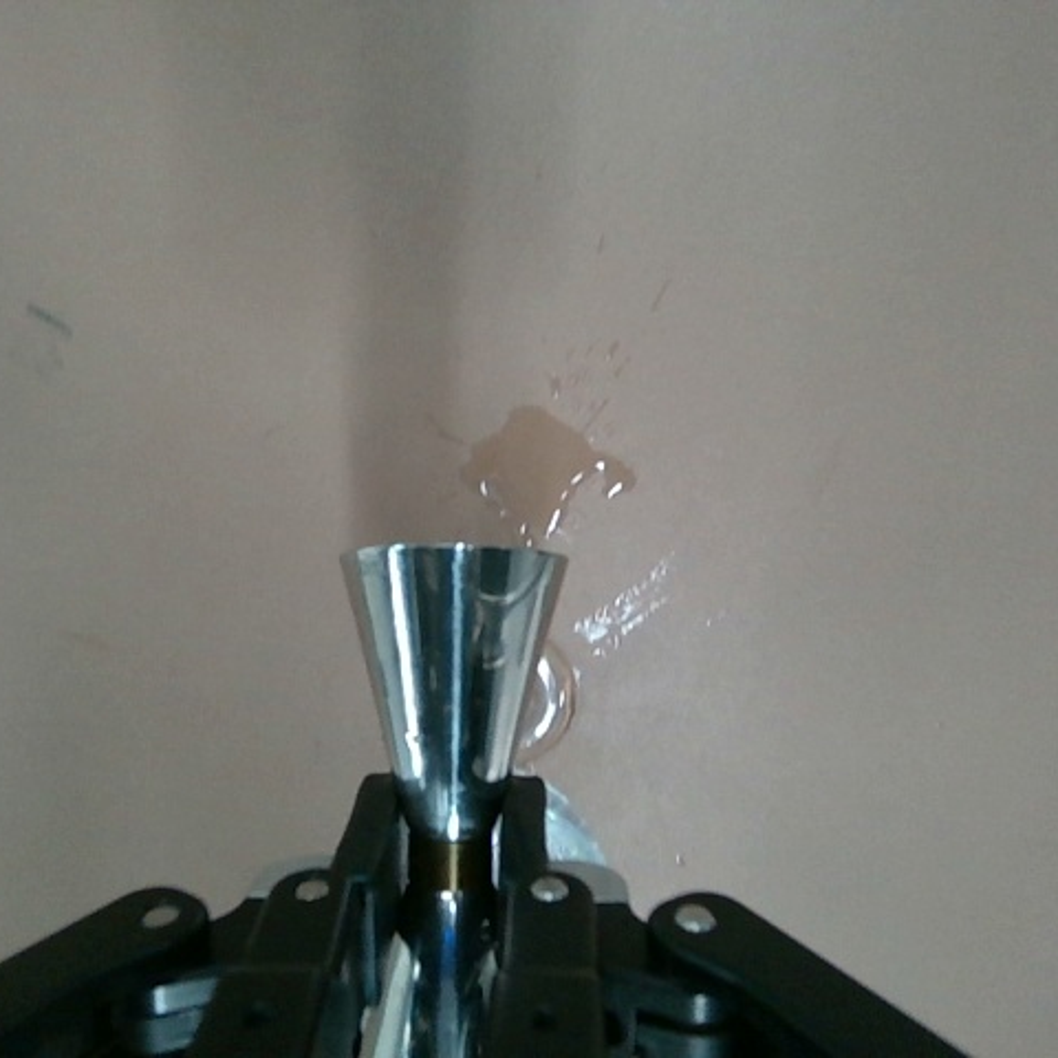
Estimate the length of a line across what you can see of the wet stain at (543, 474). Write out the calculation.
Actual size ≈ 4.7 cm
Edge pixels: (500, 516), (583, 437)
Apparent size = sqrt((583 - 500)^2 + (516 - 437)^2) = 115 px
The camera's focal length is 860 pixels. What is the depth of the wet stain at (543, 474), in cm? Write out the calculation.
Depth = focal length * actual size / apparent size = 860 * 4.7 / 115 = 35.1 cm
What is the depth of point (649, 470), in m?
0.352
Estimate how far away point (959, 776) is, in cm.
38.5
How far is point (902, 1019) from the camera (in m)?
0.092
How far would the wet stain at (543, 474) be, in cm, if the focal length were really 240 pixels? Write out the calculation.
Depth = focal length * actual size / apparent size = 240 * 4.7 / 115 = 9.8 cm
